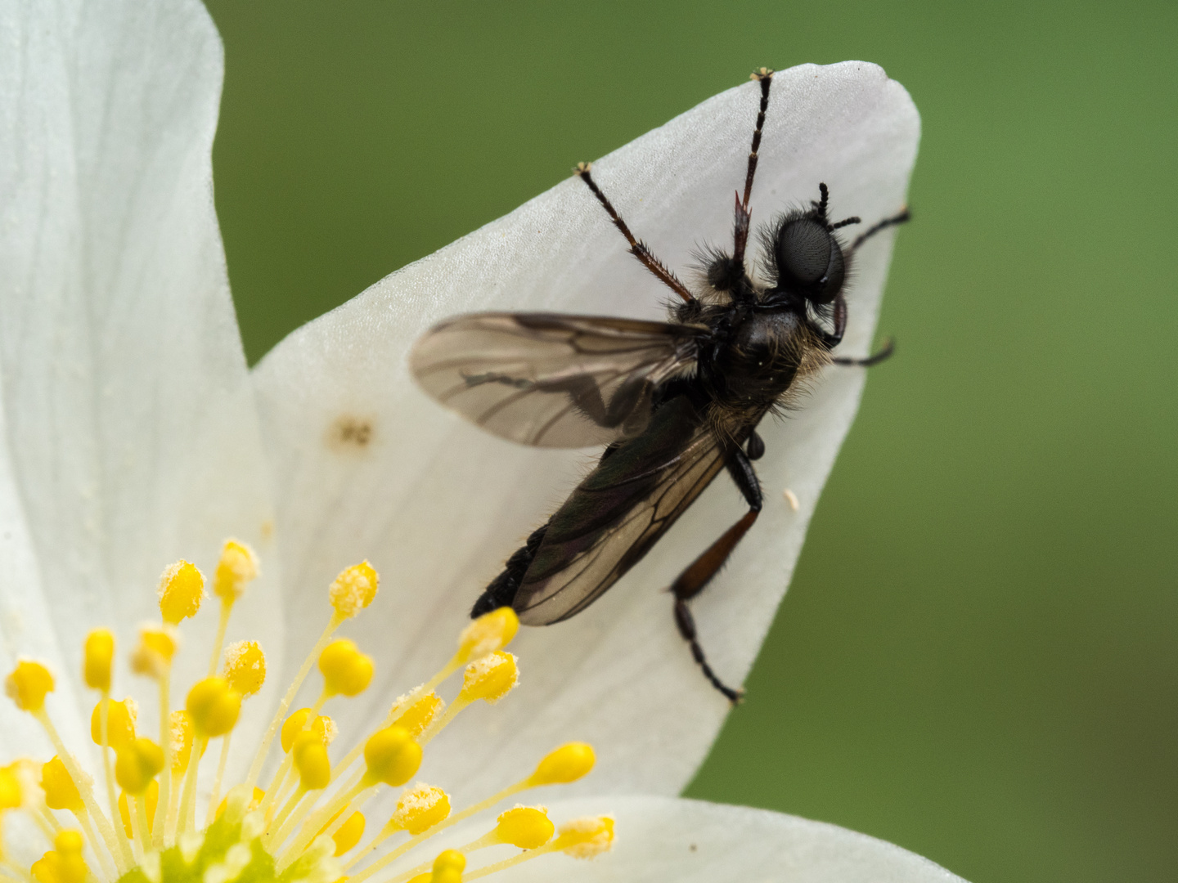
the white petal near (502, 486) depth (from camera): 3.0 centimeters.
the surface at (128, 7) depth (from camera): 2.7 centimeters.
the black fly depth (from camera): 3.0 centimeters.
